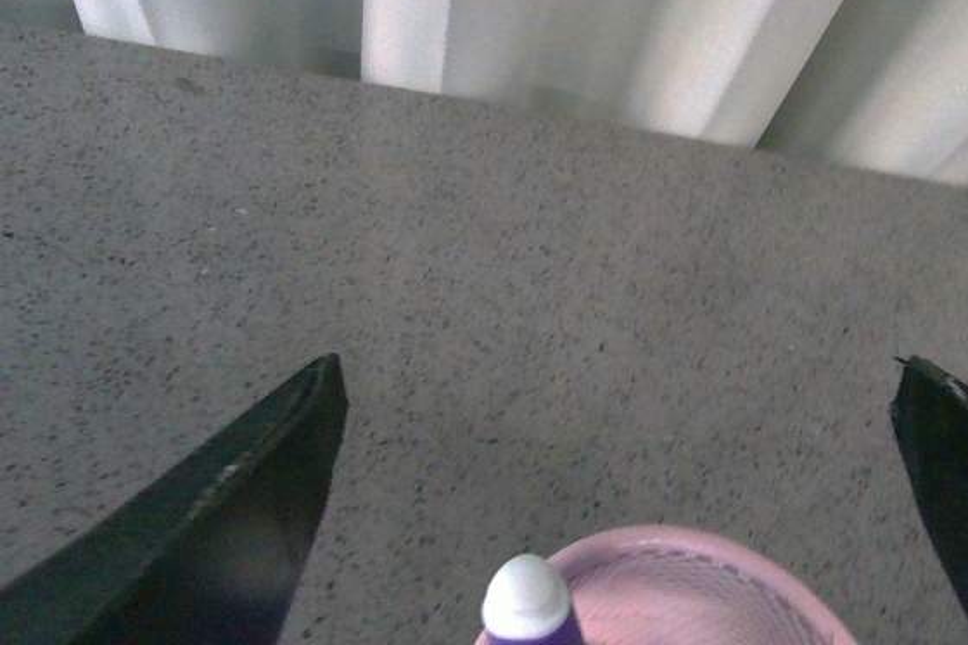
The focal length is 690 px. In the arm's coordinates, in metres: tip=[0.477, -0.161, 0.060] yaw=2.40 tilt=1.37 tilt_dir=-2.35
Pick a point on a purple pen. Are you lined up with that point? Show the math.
Purple pen: at (528, 602)
Going straight down, the gripper lands: below the image
Error right in the image ~ -0.005 m
Error up in the image ~ -0.020 m, after correcting for the viewing angle (in raw pixels, the point is above the landing spot)
Image right, in the arm's axes = (cos(yaw), sin(yaw)) = (cos(2.40), sin(2.40)) = (-0.737, 0.675)
Image up, in the arm's axes = (-sin(yaw), cos(yaw)) = (-0.675, -0.737)
Move = error right * image right + error up * image up = -0.005 * (-0.737, 0.675) + (-0.020) * (-0.675, -0.737) = (0.017, 0.011) m
Target = tip + move = (0.477, -0.161) + (0.017, 0.011) = (0.494, -0.150) m
Distance to move = sqrt(0.017**2 + 0.011**2) = 0.02025 m
Lined up (within 0.02 m)? 0.02025 >= 0.02, so no
